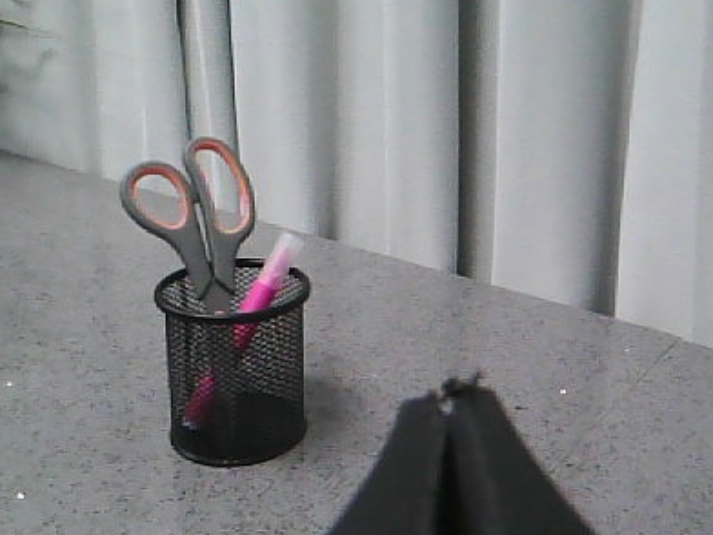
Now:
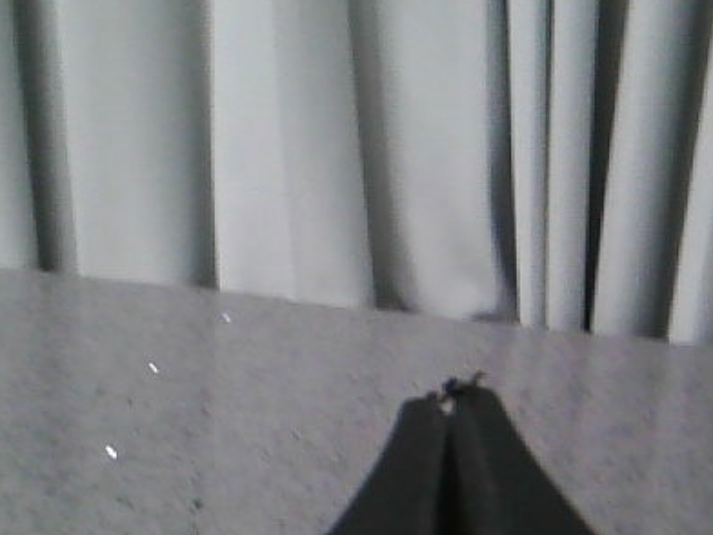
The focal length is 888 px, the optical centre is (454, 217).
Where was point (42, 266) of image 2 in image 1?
[460, 270]
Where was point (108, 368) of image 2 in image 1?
[522, 383]
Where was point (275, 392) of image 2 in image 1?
[677, 439]
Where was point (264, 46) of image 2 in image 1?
[695, 91]
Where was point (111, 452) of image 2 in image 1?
hidden
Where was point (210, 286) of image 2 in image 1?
[606, 311]
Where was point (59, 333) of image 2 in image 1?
[479, 341]
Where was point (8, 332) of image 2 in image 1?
[438, 332]
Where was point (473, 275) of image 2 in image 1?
out of view
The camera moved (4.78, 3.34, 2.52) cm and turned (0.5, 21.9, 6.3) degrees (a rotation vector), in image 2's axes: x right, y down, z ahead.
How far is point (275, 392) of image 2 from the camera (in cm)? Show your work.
In image 1: (677, 439)
Lens distortion: small
Without the rotation = (677, 439) rotated by (-0.5, -21.9, -6.3) degrees = (356, 435)
Parallax in x = 356 - 275 = 81 px
Pixels from centre = 356 - 454 = -98 px
Depth = (focal length * move right - pixels from centre * move ahead) / parallax = (888 * 4.78 - (-98) * 2.52) / 81 = (4244.64 - (-246.96)) / 81 = 4491.6 / 81 = 55.5 cm
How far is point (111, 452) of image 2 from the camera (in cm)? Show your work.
In image 1: hidden, so can't triangulate
Depth by eye ≈ 49.2 cm
